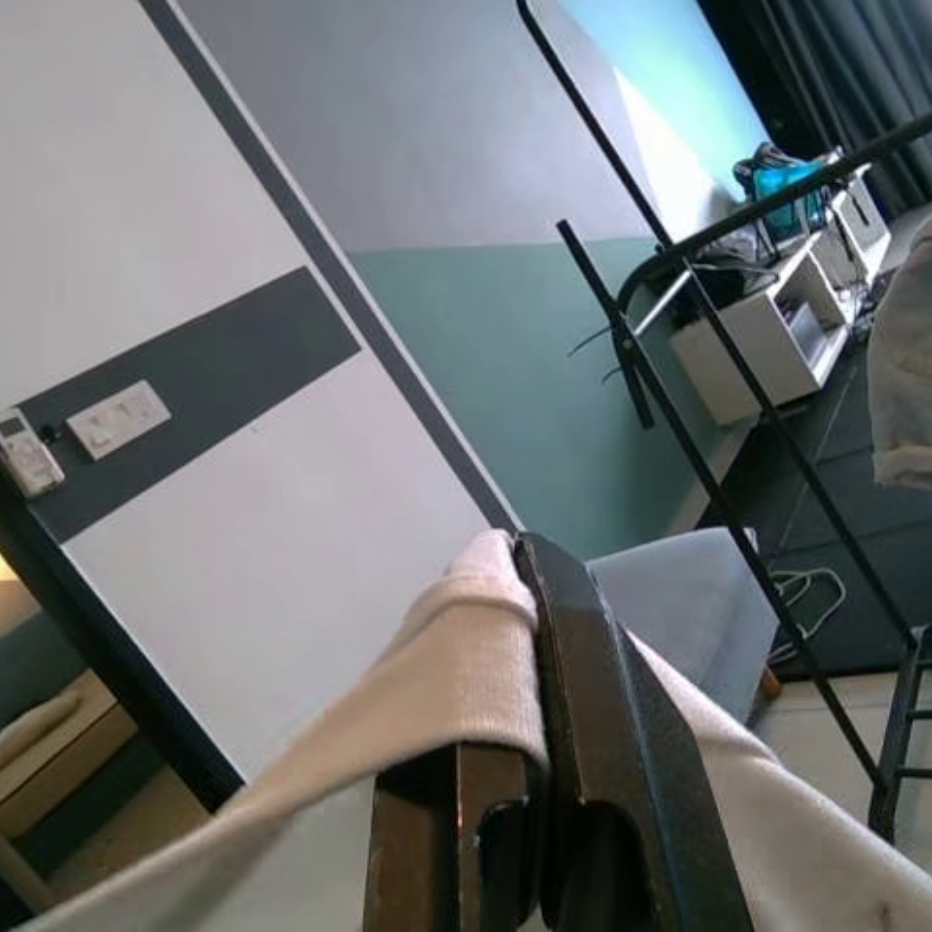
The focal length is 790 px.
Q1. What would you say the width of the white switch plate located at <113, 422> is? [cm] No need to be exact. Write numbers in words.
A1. Eight centimetres

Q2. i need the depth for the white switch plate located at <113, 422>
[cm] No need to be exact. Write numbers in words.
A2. One hundred twenty-one centimetres

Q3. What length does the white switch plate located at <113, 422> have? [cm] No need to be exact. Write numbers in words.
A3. Fourteen centimetres

